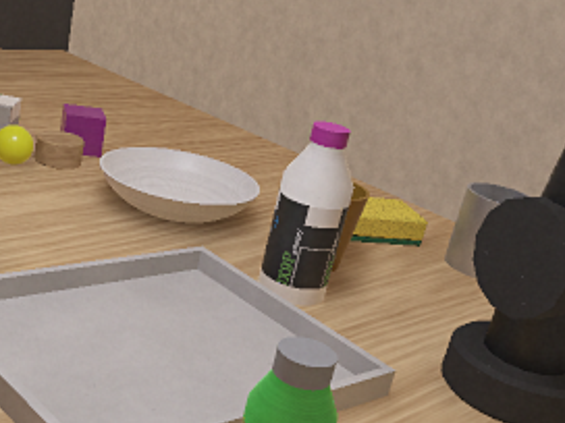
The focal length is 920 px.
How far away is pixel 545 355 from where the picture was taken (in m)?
0.66

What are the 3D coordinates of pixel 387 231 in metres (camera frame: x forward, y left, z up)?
(0.949, -0.106, -0.021)

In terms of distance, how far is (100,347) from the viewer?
2.026ft

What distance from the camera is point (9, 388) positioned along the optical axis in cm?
51.8

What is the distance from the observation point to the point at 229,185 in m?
0.95

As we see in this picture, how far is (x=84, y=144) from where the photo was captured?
39.65 inches

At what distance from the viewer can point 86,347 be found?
0.61 metres

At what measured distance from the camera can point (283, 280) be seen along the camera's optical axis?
75.8 centimetres

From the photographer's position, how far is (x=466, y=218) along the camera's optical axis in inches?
36.14

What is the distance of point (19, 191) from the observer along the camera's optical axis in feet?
2.84

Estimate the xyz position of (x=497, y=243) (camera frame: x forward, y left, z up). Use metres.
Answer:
(0.655, -0.148, -0.023)
